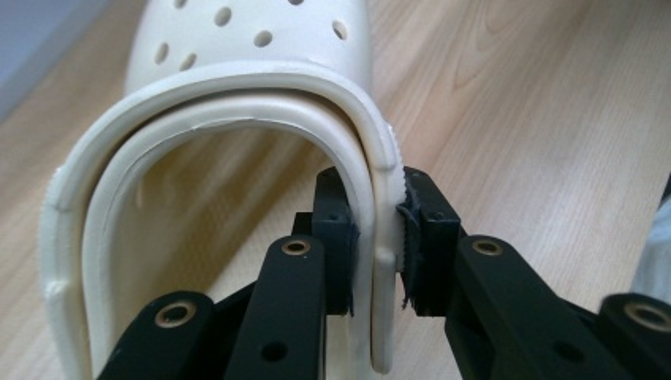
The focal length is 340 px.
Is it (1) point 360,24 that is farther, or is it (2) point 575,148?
(2) point 575,148

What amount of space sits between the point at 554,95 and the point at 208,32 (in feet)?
0.635

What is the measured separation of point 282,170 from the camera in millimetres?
173

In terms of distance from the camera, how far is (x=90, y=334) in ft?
0.300

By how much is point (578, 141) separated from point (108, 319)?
0.757 ft

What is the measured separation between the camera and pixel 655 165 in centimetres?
19.3

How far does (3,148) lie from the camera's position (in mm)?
165

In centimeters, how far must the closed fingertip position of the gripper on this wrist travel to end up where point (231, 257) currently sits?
8.2

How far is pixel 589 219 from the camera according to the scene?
181mm

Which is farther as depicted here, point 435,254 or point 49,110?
point 49,110

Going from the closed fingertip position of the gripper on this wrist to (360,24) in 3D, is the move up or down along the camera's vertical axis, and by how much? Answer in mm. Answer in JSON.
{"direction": "up", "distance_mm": 52}

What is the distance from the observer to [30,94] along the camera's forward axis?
17.2 cm

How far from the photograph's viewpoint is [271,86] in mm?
80

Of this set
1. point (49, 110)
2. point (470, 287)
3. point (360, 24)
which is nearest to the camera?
point (470, 287)

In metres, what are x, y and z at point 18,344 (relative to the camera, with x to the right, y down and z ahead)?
(-0.135, 0.065, 0.145)

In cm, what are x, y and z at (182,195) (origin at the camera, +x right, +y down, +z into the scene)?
(-7.2, 0.2, 16.1)

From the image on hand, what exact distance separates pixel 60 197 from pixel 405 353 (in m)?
0.144

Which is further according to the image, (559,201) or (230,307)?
(559,201)

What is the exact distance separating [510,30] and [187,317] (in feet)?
0.758

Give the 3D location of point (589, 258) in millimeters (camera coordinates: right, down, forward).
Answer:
(131, 35, 176)

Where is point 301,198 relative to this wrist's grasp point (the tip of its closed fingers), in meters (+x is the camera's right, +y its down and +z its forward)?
(-0.027, 0.002, 0.059)

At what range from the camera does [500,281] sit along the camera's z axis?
0.064m

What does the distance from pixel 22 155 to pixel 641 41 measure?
13.95 inches

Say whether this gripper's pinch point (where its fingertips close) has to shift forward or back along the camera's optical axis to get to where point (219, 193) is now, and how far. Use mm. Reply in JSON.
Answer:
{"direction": "forward", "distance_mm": 56}

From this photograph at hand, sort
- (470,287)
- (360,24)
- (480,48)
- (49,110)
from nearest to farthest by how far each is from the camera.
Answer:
1. (470,287)
2. (360,24)
3. (49,110)
4. (480,48)

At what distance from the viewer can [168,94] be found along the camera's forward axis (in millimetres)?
77

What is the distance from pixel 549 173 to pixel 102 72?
245 mm
